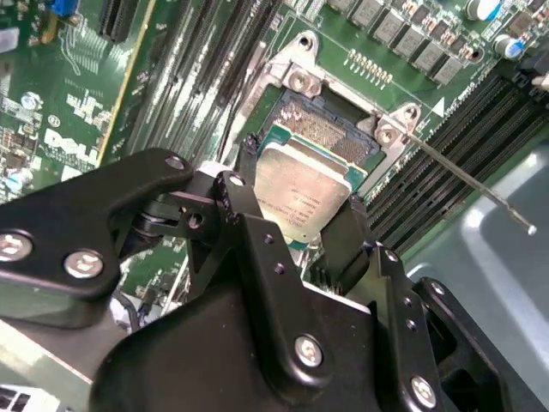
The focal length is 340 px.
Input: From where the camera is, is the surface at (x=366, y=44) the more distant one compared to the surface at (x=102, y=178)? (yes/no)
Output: yes
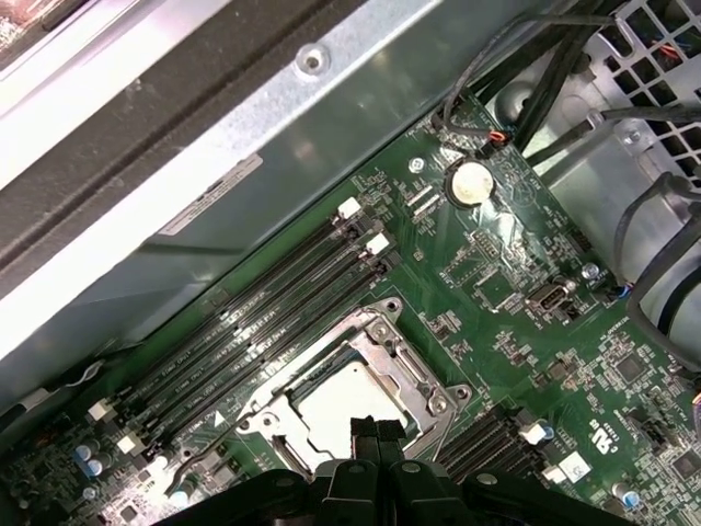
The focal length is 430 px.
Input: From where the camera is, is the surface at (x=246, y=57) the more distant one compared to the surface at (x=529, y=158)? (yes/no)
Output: no
